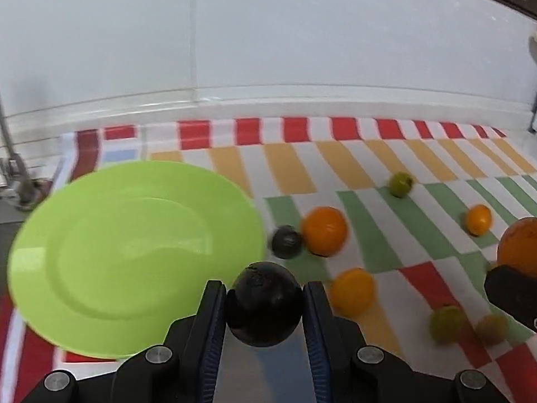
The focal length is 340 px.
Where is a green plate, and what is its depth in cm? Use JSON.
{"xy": [117, 256], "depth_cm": 26.4}
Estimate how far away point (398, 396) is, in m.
0.06
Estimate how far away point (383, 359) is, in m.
0.07
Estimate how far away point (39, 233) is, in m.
0.26
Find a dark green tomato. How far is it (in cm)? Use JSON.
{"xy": [262, 309], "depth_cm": 10.7}
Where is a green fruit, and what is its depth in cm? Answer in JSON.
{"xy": [449, 322], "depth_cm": 21.0}
